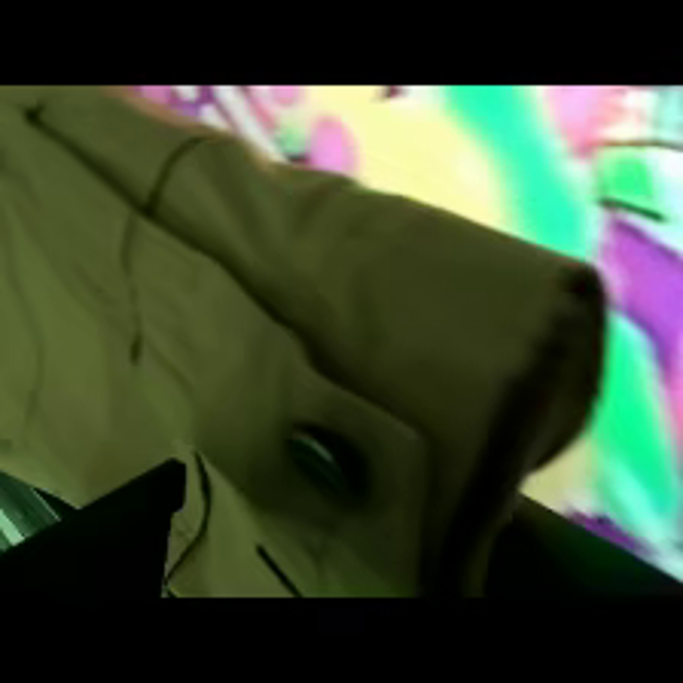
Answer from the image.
- Is point (x=568, y=550) in excess of 0.05 m from the lens?
Options: No | Yes
- Yes
- What distance is point (x=565, y=556) from the camera at?
Options: 0.24 m | 0.11 m
- 0.11 m
